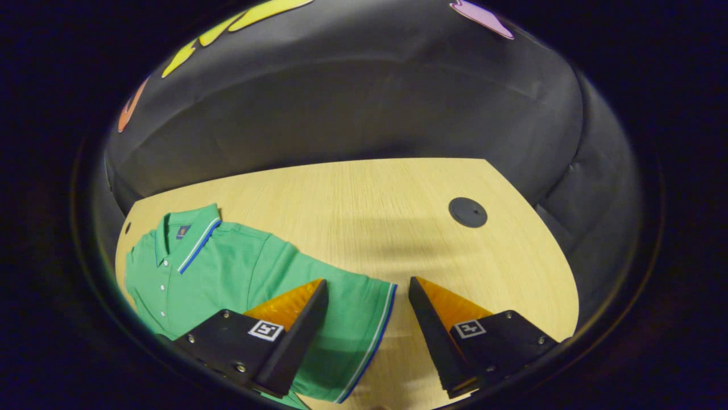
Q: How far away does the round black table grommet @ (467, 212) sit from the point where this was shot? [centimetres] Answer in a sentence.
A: The round black table grommet @ (467, 212) appears at a camera distance of 18.8cm.
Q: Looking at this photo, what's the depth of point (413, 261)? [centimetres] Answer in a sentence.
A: Looking through the camera, point (413, 261) is about 15.1cm away.
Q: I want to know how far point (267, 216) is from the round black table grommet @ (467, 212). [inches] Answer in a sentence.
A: The straight-line distance between point (267, 216) and the round black table grommet @ (467, 212) is 9.4in.
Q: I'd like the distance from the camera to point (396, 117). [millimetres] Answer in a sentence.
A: From where the picture was taken, point (396, 117) is about 240mm away.
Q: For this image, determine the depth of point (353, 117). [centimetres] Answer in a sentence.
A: Point (353, 117) sits 23.5cm from the camera.
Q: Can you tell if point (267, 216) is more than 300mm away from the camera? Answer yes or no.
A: No
